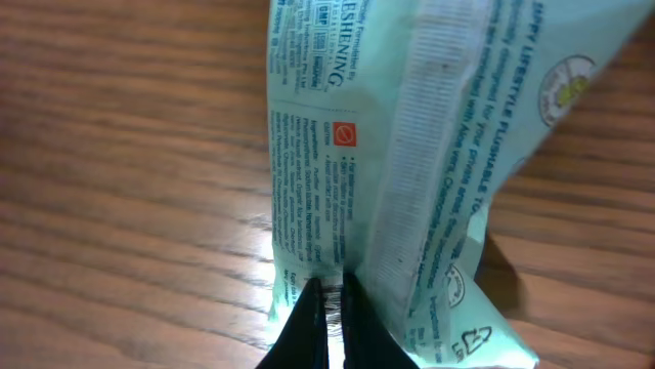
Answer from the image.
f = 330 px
Q1. please estimate depth for pixel [509, 59]
Use inches.
A1. The camera depth at pixel [509, 59] is 3.3 inches.

Q2. Determine the distance from pixel [296, 152] to pixel [558, 199]. Use inches.
A2. Pixel [296, 152] and pixel [558, 199] are 3.3 inches apart.

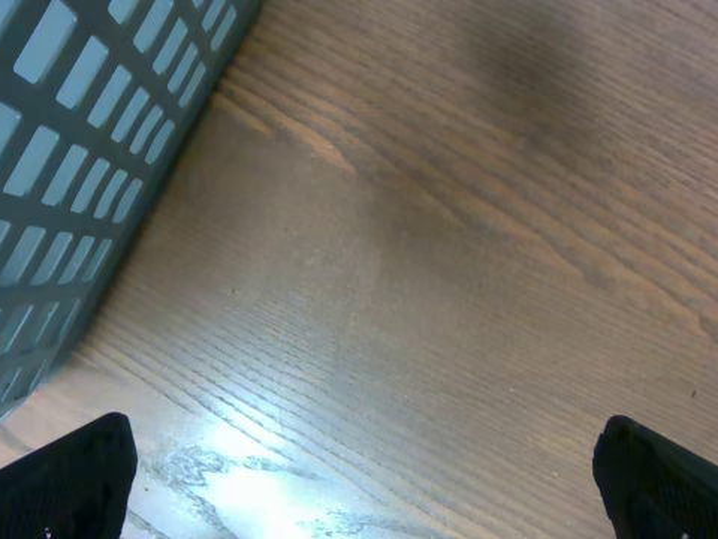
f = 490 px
Q3. please estimate depth for pixel [65, 509]
Use inches.
A3. The camera depth at pixel [65, 509] is 3.1 inches.

Q4. Determine the distance from pixel [193, 458] to pixel [346, 102]. Use inches.
A4. Pixel [193, 458] and pixel [346, 102] are 9.8 inches apart.

